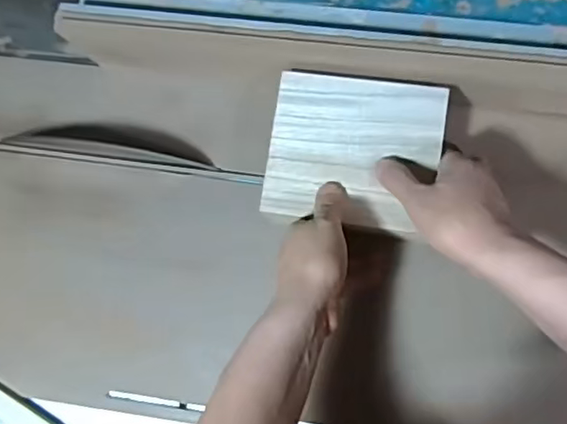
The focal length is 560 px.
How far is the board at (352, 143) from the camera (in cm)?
52.1
